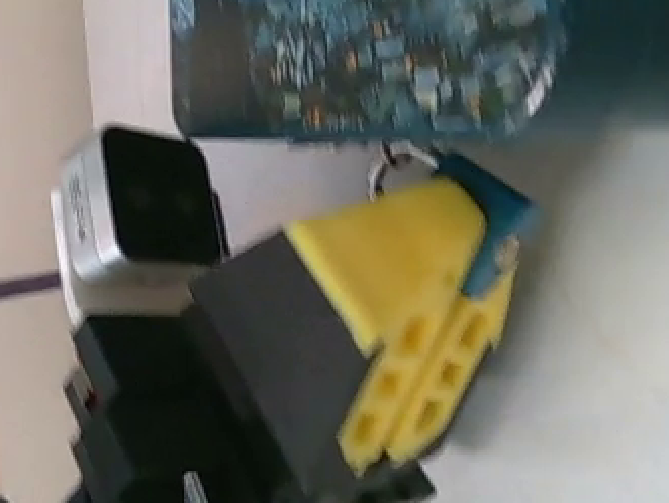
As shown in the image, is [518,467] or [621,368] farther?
[518,467]

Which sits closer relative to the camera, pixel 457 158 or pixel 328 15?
pixel 328 15

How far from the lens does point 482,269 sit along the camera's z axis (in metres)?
0.175

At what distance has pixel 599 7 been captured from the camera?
0.353 feet

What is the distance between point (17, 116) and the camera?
0.799 m

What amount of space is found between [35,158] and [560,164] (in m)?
0.700

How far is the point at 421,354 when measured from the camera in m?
0.176

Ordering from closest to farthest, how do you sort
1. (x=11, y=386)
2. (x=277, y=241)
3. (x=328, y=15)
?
(x=328, y=15), (x=277, y=241), (x=11, y=386)

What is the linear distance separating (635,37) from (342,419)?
0.091m

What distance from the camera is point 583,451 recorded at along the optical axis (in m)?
0.206

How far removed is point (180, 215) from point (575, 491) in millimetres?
133

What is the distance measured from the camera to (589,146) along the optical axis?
201 mm

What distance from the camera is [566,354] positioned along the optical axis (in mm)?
210

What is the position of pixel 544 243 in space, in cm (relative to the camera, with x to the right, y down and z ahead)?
(5.4, -0.2, 21.5)

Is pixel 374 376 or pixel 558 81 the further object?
pixel 374 376

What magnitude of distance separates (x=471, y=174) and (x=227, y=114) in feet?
0.222

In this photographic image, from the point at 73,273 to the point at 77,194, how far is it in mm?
23

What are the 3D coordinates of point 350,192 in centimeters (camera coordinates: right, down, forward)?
(0.5, -2.2, 30.7)

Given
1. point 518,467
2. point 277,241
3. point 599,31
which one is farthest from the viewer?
point 518,467

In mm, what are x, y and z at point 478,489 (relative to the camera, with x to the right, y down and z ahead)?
(44, 73, 245)

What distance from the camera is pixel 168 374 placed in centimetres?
19.1

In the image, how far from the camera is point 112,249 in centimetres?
21.0

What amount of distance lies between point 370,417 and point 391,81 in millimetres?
75
